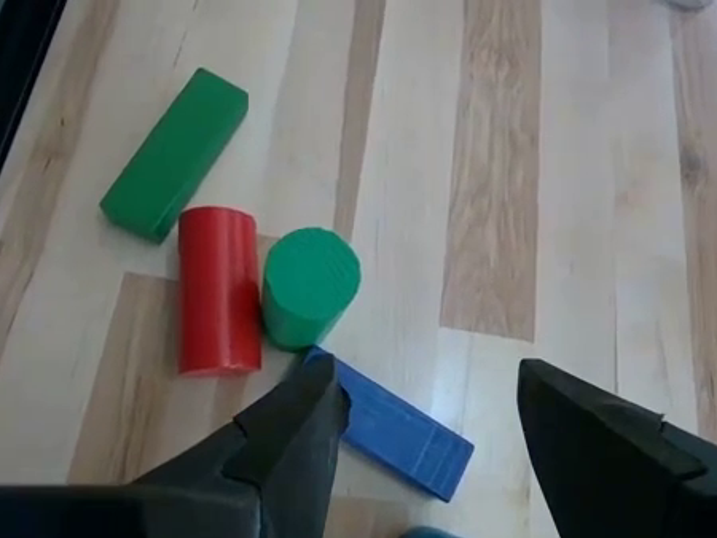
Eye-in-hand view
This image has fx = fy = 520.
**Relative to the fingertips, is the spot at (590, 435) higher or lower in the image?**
Lower.

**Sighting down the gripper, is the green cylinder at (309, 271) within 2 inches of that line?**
Yep.

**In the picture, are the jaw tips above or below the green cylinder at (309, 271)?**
Below.

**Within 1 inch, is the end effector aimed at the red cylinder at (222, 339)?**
Nope.

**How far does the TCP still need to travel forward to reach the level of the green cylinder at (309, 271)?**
Approx. 2.2 inches.

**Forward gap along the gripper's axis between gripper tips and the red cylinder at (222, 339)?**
Approx. 2.6 inches.

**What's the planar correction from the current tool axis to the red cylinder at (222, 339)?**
Left: 2.6 inches and down: 0.9 inches.

